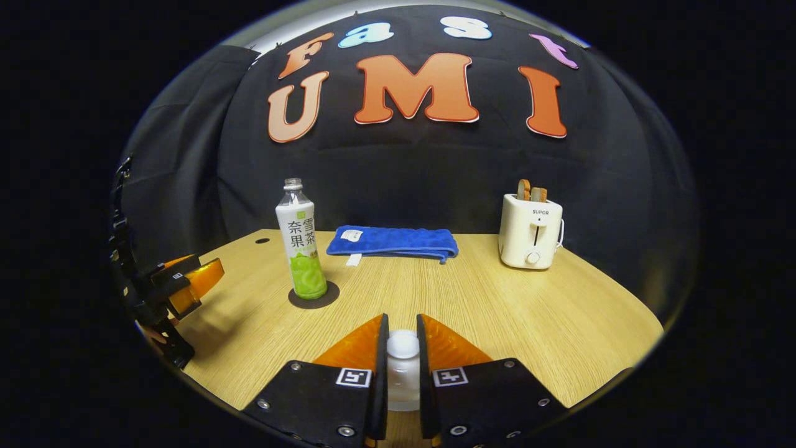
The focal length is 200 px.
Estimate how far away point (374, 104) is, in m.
0.50
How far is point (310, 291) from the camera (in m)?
0.29
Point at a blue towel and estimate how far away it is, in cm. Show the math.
Location: (382, 241)
Edges: (332, 241), (457, 247)
Size in pixels = √((457 − 332)² + (247 − 241)²) = 125 px
True size ≈ 34.8 cm
Depth = focal length × true size / size in pixels = 200 × 34.8 / 125 = 55.7 cm
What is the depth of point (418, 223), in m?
0.66
